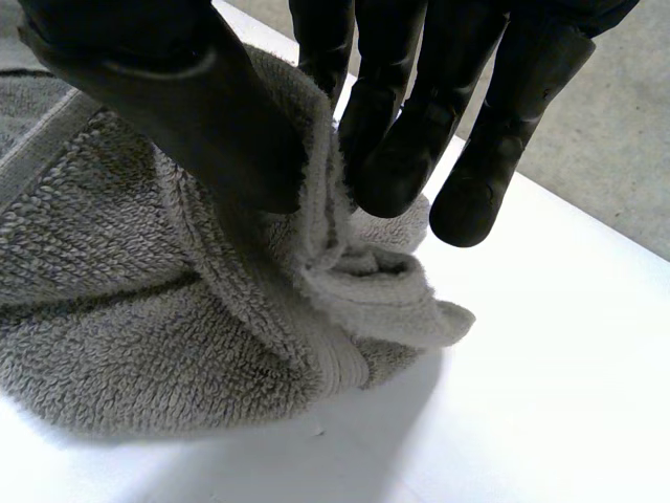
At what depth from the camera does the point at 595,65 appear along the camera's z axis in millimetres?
521

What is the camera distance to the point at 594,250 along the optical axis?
1.606 ft

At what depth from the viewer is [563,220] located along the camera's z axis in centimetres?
52.2

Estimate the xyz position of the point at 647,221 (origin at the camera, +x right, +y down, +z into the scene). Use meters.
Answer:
(0.420, -0.035, 0.542)

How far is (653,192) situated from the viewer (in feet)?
1.731

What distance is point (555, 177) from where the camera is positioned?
23.07 inches

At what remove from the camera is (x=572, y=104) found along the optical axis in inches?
21.55

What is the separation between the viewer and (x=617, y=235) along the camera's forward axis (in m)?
0.542

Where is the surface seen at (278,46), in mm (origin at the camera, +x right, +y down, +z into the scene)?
(-89, -343, 700)

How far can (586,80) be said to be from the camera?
0.530 metres

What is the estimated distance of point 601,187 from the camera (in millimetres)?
558

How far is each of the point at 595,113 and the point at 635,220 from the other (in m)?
0.153

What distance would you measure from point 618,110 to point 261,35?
0.563 metres

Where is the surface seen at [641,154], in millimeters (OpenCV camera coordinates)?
(397, -120, 523)
